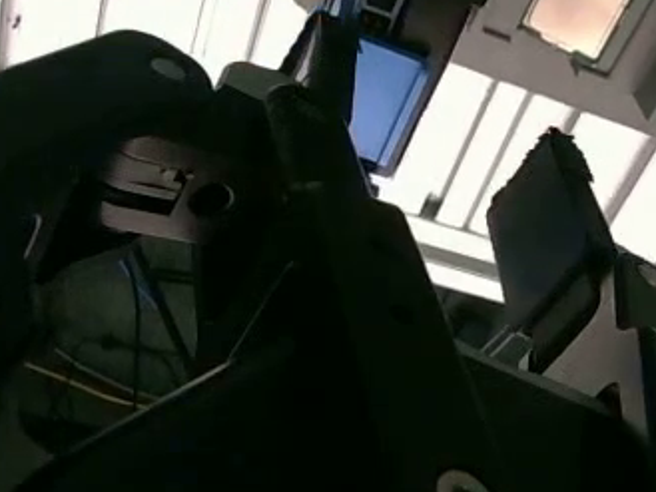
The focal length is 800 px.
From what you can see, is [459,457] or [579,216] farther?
[579,216]

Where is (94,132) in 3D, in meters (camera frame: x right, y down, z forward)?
(-0.026, -0.013, 0.089)

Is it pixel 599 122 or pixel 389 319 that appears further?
pixel 599 122

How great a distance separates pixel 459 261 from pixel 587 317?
275 millimetres

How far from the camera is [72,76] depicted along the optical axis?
9.4 centimetres

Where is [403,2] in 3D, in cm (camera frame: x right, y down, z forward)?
(1.5, -4.9, 15.4)

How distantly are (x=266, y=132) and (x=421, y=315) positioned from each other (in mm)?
38

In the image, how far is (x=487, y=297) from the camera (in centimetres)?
40.2

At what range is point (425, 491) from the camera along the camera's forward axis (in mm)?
65

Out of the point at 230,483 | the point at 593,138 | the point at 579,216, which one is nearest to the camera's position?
the point at 230,483

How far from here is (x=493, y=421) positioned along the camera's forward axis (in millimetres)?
86

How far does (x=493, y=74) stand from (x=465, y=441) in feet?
0.89

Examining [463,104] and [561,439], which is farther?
[463,104]

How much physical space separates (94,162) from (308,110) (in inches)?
1.32

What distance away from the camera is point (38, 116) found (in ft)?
0.29

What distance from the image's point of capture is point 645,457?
8.3 centimetres

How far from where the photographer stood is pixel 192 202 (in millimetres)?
106

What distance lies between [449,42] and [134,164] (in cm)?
8.3

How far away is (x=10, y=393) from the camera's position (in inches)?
2.77

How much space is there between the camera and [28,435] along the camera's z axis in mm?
71

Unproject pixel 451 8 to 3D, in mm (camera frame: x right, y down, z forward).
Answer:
(25, -48, 154)

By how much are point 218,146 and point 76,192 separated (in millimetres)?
18

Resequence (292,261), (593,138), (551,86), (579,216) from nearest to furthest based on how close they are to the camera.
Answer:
1. (292,261)
2. (579,216)
3. (551,86)
4. (593,138)
